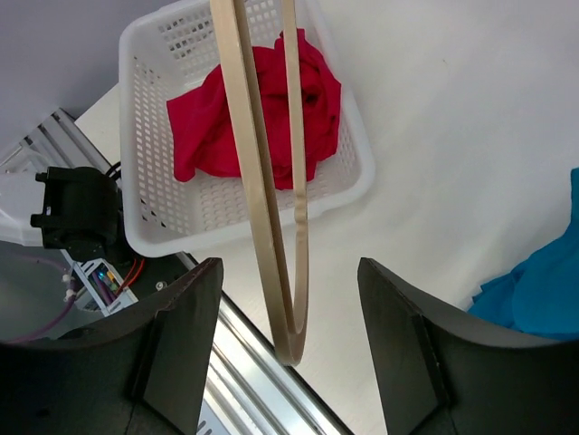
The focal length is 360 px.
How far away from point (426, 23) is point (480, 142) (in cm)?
21.3

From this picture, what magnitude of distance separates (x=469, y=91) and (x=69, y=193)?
19.44 inches

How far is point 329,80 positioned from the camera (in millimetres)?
367

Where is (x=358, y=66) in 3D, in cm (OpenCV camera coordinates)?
(9.5, -22.5, 51.3)

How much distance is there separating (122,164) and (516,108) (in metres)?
0.48

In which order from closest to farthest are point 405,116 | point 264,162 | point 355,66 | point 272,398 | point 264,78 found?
point 264,162 < point 272,398 < point 264,78 < point 405,116 < point 355,66

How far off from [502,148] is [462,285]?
179mm

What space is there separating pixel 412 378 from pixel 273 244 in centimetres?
5.1

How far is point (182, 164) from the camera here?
43.7 centimetres

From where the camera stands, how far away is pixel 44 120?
1.959 ft

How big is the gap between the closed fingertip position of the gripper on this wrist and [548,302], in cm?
16.6

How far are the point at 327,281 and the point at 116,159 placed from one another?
37.5 centimetres

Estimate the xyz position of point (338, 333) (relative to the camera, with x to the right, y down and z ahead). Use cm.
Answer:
(5.1, 12.5, 39.3)

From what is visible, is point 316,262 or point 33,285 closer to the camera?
point 316,262

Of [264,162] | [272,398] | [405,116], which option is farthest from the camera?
[405,116]

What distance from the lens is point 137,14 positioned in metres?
0.56

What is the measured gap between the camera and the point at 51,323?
0.47 metres

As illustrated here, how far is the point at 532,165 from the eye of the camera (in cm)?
41.5

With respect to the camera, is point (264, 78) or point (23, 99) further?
point (23, 99)

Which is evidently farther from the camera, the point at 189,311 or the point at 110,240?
the point at 110,240

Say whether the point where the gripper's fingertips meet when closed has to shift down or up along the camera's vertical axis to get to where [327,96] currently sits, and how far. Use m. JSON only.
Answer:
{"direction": "up", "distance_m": 0.150}

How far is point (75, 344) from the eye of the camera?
0.06 meters

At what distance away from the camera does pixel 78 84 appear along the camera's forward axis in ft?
1.93

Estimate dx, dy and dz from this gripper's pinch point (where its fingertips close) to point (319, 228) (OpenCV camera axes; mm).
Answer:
(35, -10, 291)

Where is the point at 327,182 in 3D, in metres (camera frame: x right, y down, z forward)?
(0.043, -0.049, 0.451)

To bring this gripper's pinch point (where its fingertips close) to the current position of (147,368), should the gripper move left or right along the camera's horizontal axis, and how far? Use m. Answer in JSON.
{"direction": "left", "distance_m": 0.029}

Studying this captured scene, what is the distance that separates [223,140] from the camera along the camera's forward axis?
428 millimetres
